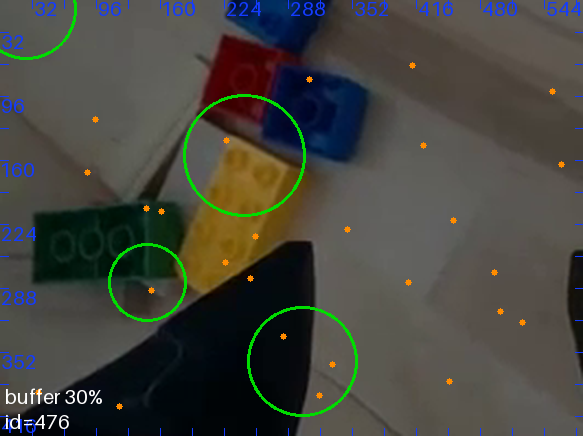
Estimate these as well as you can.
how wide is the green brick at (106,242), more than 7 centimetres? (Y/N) N.
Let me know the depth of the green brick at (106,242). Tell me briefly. Looks like 29 centimetres.
